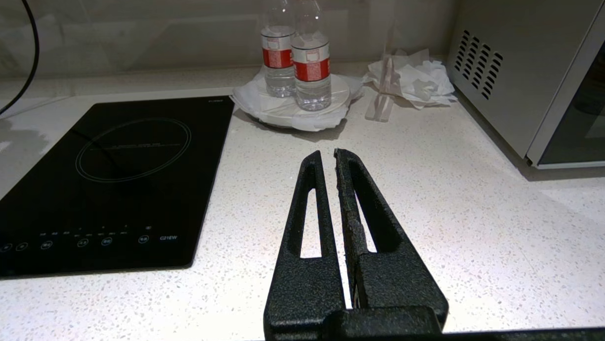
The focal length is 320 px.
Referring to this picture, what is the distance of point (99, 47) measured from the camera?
67.2 centimetres

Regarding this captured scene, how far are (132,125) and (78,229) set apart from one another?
24.8 centimetres

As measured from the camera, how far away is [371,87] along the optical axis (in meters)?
0.672

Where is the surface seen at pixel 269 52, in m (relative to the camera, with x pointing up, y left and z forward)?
(0.209, 0.059, 0.566)

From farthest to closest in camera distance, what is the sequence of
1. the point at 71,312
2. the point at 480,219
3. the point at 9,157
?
the point at 9,157
the point at 480,219
the point at 71,312

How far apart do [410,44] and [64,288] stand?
2.373 feet

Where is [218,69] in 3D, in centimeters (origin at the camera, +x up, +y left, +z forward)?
(22.3, 18.6, 71.1)

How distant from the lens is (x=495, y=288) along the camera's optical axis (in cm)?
33.0

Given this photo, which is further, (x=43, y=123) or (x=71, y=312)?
(x=43, y=123)

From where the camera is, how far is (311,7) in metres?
0.468

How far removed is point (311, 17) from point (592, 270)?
1.549 feet

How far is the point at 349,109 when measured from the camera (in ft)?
2.024

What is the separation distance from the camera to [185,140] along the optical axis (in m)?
0.554

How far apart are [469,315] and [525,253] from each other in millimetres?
114

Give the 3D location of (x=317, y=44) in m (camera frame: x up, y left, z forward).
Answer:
(0.195, -0.022, 0.495)

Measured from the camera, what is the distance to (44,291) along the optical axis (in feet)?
1.156

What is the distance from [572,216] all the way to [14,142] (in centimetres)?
88.9

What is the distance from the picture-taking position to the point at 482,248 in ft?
1.202

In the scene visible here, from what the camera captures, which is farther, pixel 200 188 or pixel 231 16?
pixel 231 16

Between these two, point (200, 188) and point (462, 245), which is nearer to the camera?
point (462, 245)

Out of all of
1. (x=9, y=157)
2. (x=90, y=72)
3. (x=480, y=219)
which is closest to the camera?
(x=480, y=219)

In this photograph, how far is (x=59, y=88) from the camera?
711 mm

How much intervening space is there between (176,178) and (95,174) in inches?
5.16
